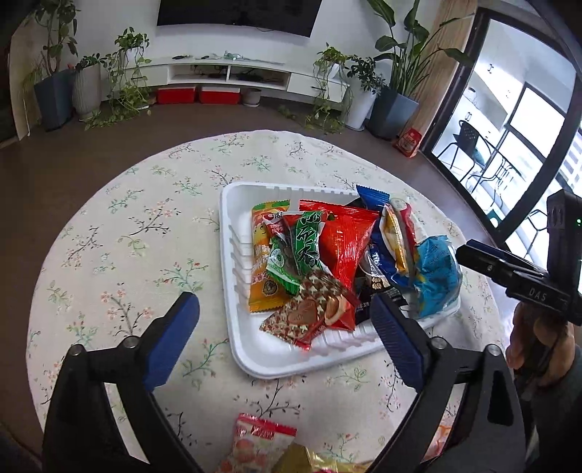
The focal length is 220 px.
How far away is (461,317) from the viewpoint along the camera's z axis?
0.242 metres

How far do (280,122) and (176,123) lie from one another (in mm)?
800

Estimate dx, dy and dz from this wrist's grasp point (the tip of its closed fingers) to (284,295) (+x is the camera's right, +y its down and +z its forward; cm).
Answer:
(0.0, 1.9, 6.2)

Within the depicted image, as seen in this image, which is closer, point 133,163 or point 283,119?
point 133,163

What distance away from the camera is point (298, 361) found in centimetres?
15.0

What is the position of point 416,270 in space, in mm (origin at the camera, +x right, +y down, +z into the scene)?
(151, 43, 225)

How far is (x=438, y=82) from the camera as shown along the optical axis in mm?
1552

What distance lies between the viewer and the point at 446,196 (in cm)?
169.8

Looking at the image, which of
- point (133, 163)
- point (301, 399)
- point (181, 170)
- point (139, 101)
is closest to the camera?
point (301, 399)

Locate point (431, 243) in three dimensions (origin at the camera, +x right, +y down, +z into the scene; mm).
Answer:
(169, 11, 220)

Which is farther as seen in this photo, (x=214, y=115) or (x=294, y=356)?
(x=214, y=115)

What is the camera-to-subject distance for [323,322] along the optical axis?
0.170 meters

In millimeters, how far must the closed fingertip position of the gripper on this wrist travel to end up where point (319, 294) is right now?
51

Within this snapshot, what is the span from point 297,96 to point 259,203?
2054mm

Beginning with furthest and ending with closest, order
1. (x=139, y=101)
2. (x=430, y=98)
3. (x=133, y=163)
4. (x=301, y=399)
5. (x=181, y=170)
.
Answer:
(x=430, y=98)
(x=139, y=101)
(x=133, y=163)
(x=181, y=170)
(x=301, y=399)

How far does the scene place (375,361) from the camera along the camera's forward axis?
0.189 m

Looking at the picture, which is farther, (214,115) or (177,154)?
(214,115)

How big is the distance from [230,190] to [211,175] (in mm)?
84

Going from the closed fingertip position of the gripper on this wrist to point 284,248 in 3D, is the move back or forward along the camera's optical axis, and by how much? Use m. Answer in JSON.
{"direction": "forward", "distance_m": 0.072}

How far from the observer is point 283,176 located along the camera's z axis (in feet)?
1.127

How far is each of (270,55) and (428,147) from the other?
79.46 inches

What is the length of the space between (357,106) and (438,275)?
202.9cm

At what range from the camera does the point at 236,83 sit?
1.507 metres

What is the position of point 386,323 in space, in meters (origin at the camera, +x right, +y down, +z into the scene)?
(0.045, 0.040, 0.087)

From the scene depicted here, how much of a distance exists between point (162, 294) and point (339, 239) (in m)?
0.171

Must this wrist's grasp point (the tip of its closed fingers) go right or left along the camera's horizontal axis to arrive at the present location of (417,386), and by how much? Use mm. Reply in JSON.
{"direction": "right", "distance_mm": 46}

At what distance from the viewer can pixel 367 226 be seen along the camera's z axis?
214 millimetres
